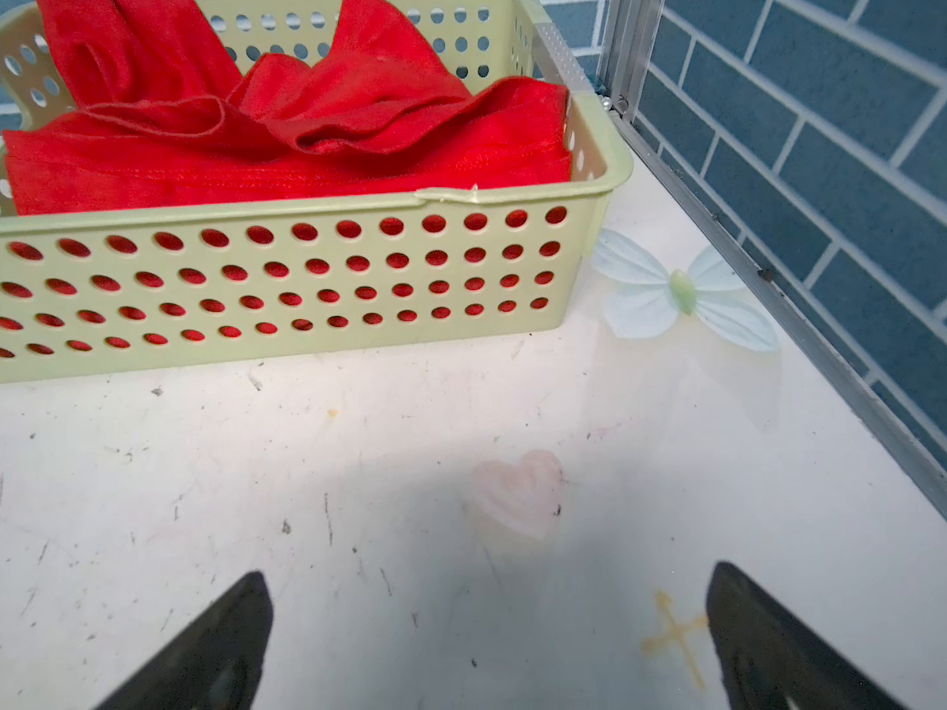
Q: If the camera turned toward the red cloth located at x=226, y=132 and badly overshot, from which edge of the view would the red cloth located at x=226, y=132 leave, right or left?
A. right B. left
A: A. right
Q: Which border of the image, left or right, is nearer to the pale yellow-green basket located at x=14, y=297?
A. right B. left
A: B. left
